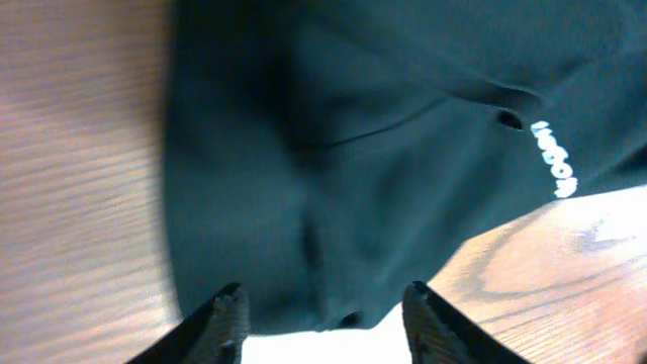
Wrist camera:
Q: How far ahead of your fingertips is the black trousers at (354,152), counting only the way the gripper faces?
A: 8.5 centimeters more.
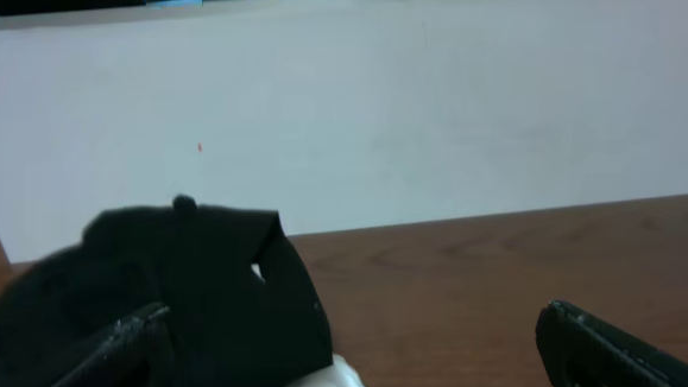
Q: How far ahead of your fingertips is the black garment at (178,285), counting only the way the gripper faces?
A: 11.6 centimeters more.
